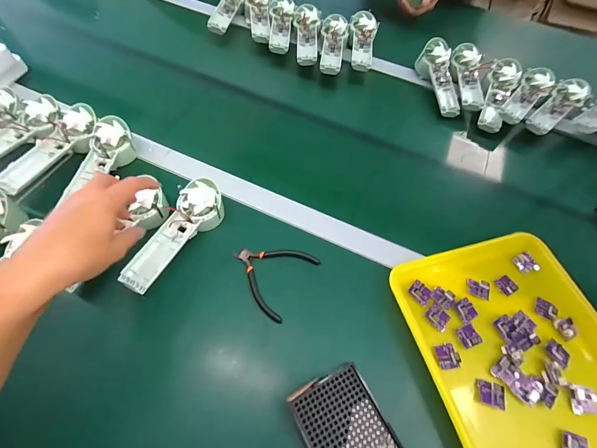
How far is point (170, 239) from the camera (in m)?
0.41
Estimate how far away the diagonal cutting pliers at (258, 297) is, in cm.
43.4
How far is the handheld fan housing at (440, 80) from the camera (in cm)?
64.9
